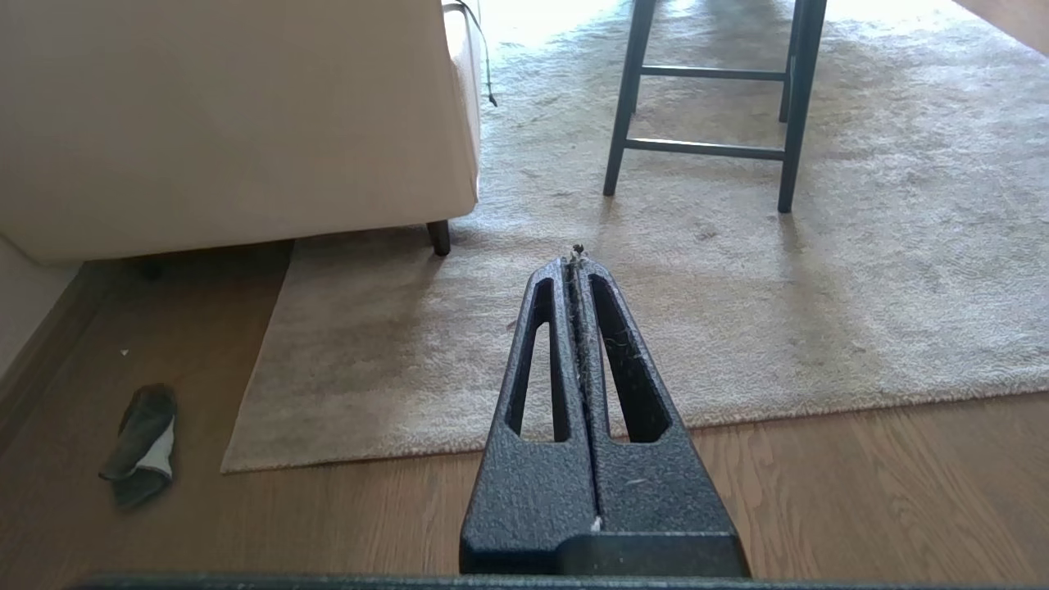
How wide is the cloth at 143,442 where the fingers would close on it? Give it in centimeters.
9.8 centimeters

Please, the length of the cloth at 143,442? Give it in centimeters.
20.8 centimeters

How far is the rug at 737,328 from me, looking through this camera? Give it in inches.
36.3 inches

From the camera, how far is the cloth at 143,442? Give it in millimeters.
846 millimeters

